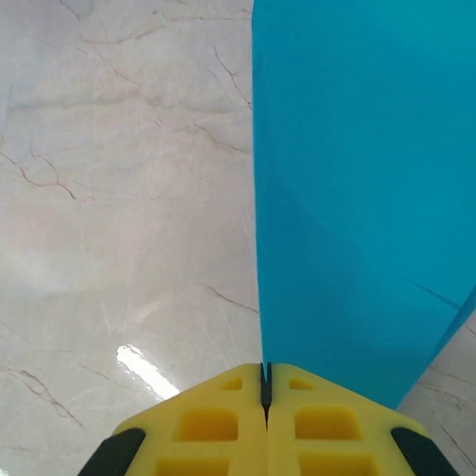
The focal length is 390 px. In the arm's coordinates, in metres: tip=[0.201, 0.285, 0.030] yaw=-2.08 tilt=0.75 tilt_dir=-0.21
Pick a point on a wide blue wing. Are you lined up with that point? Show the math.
Wide blue wing: pixel (395, 179)
Where the gripper would land if it went straight down: (287, 377)
Gap right in the image ≈ 0.034 m
Gap up in the image ≈ 0.054 m
Image right, in the arm's axes = (cos(yaw), sin(yaw)) = (cos(-2.08), sin(-2.08)) = (-0.487, -0.873)
Image up, in the arm's axes = (-sin(yaw), cos(yaw)) = (0.873, -0.487)
Move = gap right * image right + gap up * image up = 0.034 * (-0.487, -0.873) + 0.054 * (0.873, -0.487) = (0.031, -0.056) m
Goal = tip + move = (0.201, 0.285) + (0.031, -0.056) = (0.232, 0.229) m
Length of the move = sqrt(0.031^2 + (-0.056)^2) = 0.064 m
Lined up (within 0.02 m)? 0.064 >= 0.02, so no
